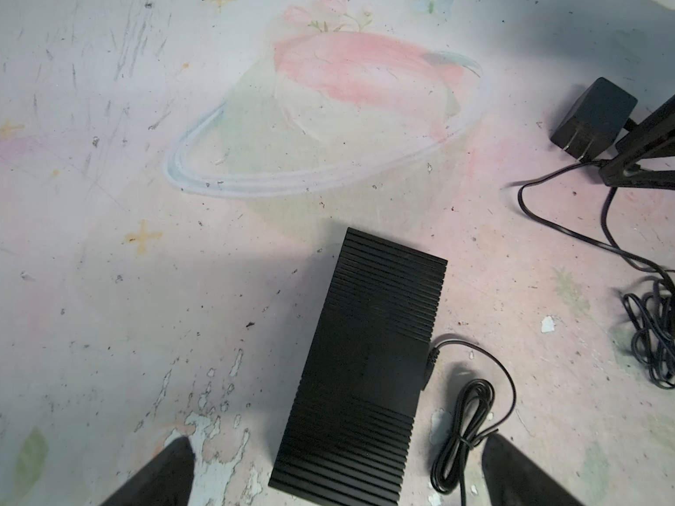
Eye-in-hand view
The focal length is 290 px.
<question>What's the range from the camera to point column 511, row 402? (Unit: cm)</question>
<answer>Estimated at 18 cm.</answer>
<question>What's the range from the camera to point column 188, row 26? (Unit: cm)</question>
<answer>Estimated at 27 cm.</answer>
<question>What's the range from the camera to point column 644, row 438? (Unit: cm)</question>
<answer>Estimated at 18 cm.</answer>
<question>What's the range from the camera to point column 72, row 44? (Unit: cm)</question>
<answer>Estimated at 26 cm.</answer>
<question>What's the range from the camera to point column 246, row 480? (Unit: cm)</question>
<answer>Estimated at 16 cm.</answer>
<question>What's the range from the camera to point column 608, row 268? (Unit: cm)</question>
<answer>Estimated at 22 cm.</answer>
